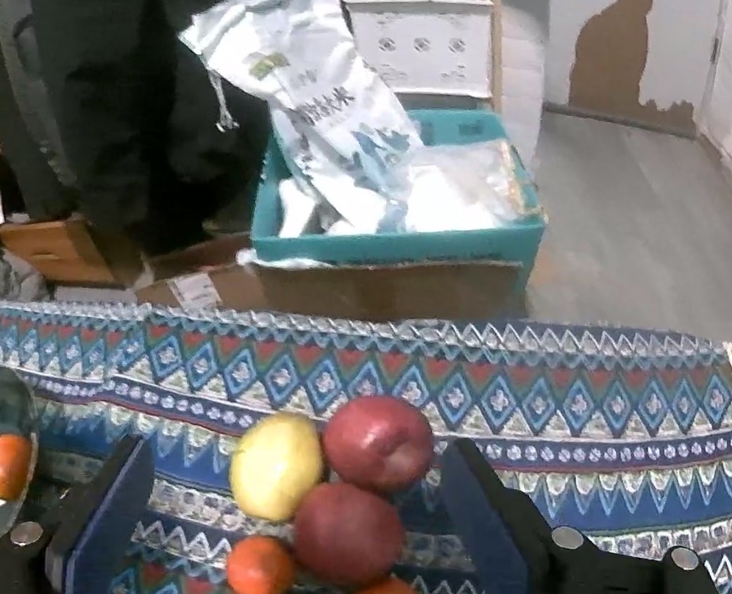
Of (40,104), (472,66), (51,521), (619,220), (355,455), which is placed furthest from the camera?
(619,220)

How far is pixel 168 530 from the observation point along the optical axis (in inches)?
11.18

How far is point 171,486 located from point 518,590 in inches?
12.32

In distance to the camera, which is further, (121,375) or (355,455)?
(121,375)

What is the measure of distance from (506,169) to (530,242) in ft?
0.318

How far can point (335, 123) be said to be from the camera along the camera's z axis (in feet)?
1.756

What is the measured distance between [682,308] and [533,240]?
0.646 meters

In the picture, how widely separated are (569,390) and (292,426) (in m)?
0.226

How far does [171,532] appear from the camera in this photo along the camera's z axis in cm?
28.3

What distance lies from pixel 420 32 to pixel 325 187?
300 millimetres

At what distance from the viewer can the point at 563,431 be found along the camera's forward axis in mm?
331

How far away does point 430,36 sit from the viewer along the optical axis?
0.607 metres

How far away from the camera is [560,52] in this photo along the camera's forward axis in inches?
50.30

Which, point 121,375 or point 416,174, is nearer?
point 121,375

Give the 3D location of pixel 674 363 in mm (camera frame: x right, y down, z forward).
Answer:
(278, 52, 334)

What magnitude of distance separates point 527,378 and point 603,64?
144.7 cm

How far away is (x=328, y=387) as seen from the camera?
363mm

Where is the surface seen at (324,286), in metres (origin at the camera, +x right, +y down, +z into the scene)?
(-0.052, -0.013, 0.566)

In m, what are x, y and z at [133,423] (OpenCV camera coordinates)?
(-0.191, 0.105, 0.332)

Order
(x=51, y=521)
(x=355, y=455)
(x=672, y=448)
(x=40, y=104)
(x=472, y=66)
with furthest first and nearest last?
(x=472, y=66)
(x=40, y=104)
(x=672, y=448)
(x=355, y=455)
(x=51, y=521)

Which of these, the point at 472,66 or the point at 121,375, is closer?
the point at 121,375

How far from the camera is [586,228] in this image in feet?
3.429

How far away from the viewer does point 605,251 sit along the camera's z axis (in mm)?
987
